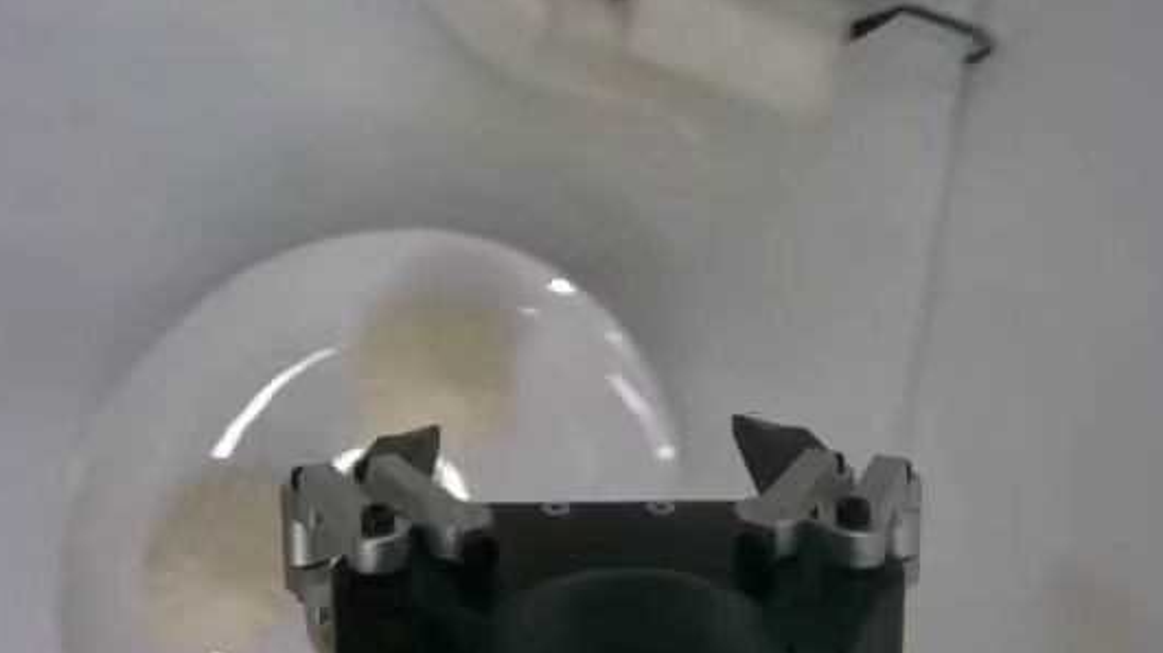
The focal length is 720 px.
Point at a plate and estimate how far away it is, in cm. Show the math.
Position in the image: (248, 397)
Endpoints: (67, 531), (613, 321)
Size in the image = sqrt((613 - 67)^2 + (531 - 321)^2) = 585 px
Physical size ≈ 29.5 cm
Depth = focal length * physical size / size in the image = 720 * 29.5 / 585 = 36.3 cm
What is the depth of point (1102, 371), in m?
0.45
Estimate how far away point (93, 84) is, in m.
0.34
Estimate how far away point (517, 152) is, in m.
0.42
